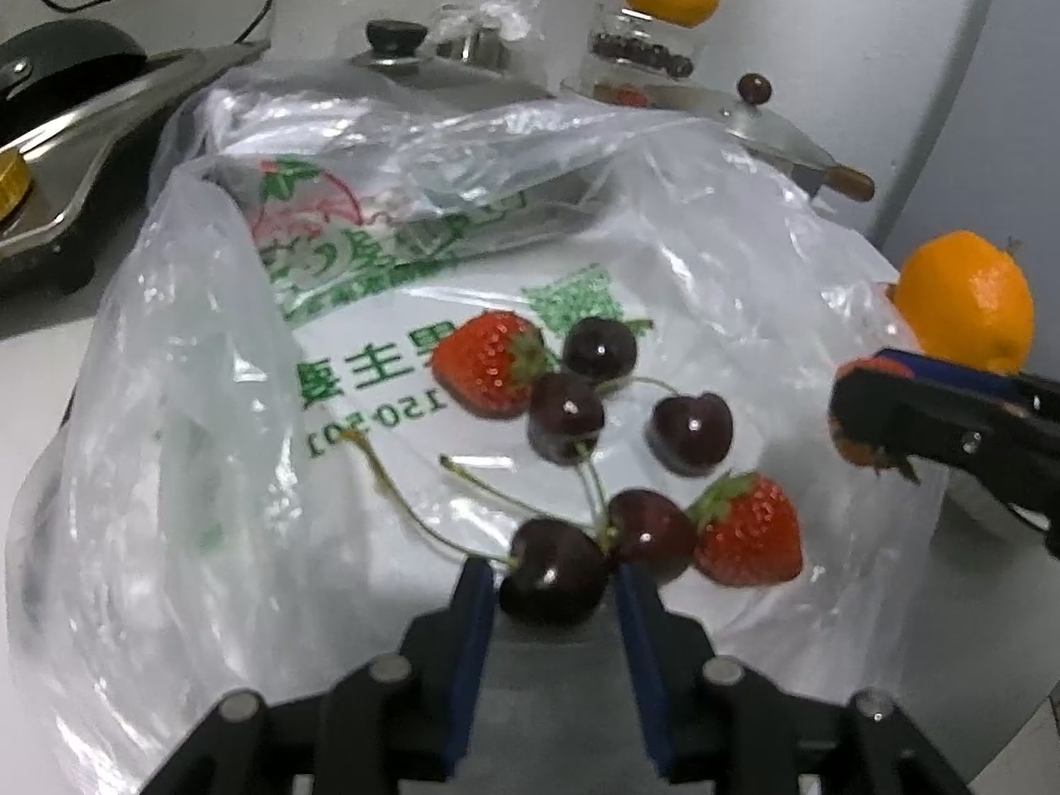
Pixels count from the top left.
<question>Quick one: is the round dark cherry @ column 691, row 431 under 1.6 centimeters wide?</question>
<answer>nope</answer>
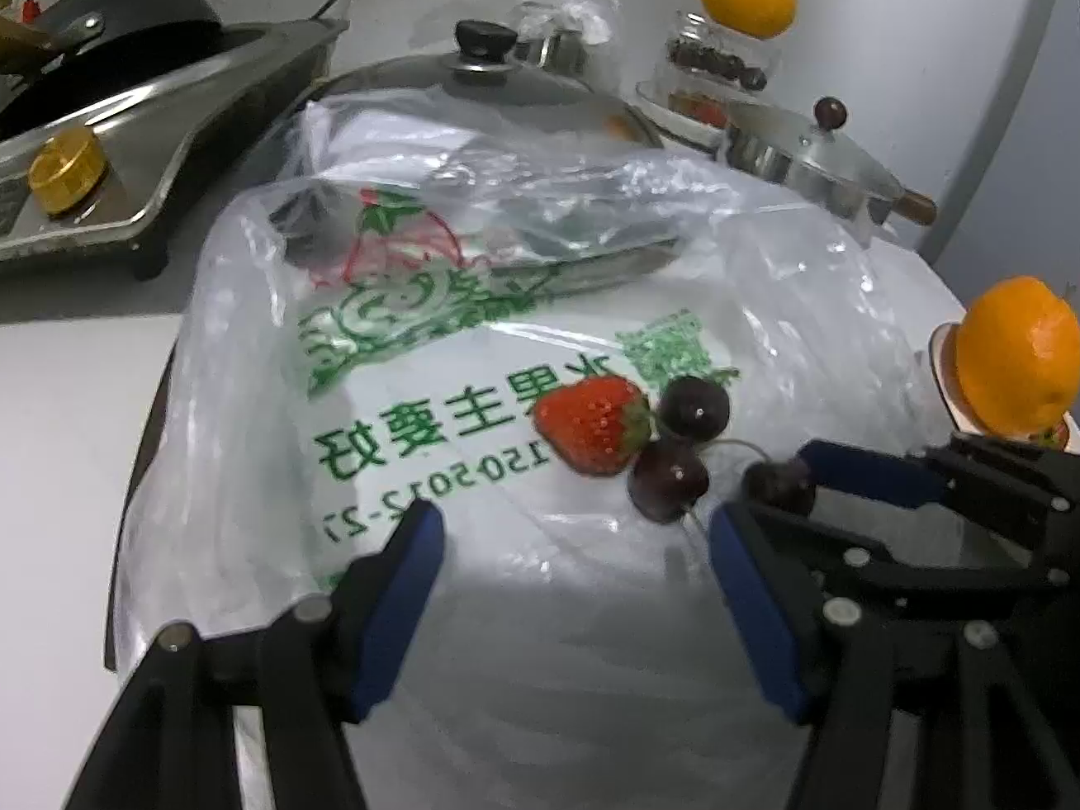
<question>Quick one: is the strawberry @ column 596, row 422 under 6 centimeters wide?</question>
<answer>yep</answer>
